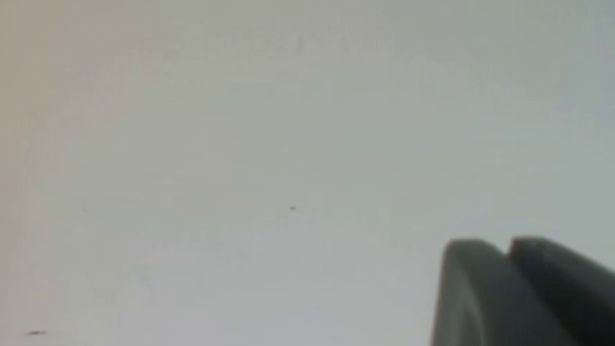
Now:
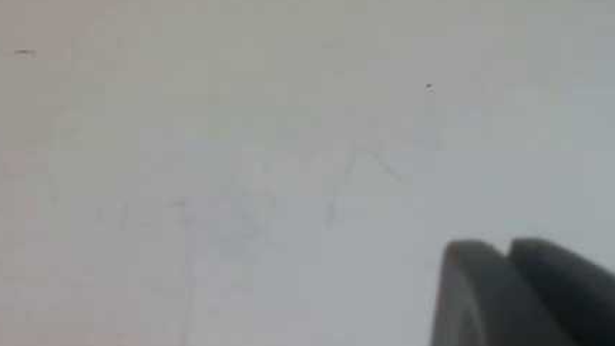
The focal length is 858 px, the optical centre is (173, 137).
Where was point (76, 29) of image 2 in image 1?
[79, 296]
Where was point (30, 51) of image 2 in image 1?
[41, 331]
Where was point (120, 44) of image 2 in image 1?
[120, 318]
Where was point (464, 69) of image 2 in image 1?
out of view
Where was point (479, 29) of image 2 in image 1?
hidden
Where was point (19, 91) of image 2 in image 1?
out of view
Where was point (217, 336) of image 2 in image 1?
out of view
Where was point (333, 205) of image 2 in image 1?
out of view
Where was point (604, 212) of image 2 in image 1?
out of view
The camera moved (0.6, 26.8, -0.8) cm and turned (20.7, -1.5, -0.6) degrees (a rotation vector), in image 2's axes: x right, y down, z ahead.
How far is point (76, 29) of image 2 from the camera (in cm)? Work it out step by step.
Match in image 1: (79, 296)
Lens distortion: small
Without the rotation = (79, 296) rotated by (-20.7, 1.5, 0.6) degrees = (86, 654)
Shift in y = 654 - 29 = 625 px
Pixels from centre = 654 - 137 = 517 px
Depth = (focal length × move down - pixels from centre × move ahead) / shift = (858 × 26.8 - 517 × (-0.8)) / 625 = (22994.4 - (-413.6)) / 625 = 23408 / 625 = 37.5 cm
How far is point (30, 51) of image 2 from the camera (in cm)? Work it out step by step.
Match in image 1: (41, 331)
Lens distortion: small
Without the rotation = (41, 331) rotated by (-20.7, 1.5, 0.6) degrees = (40, 700)
Shift in y = 700 - 51 = 649 px
Pixels from centre = 700 - 137 = 563 px
Depth = (focal length × move down - pixels from centre × move ahead) / shift = (858 × 26.8 - 563 × (-0.8)) / 649 = (22994.4 - (-450.4)) / 649 = 23444.8 / 649 = 36.1 cm
